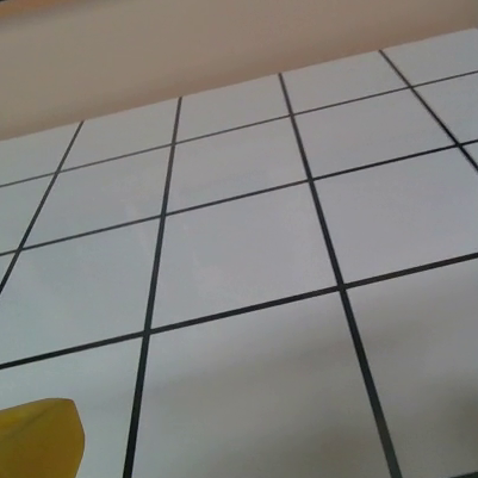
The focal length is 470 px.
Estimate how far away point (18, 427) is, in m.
0.08
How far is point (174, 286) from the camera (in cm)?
25.6
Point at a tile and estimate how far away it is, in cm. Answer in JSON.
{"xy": [256, 415], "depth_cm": 18.9}
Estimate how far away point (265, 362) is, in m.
0.21
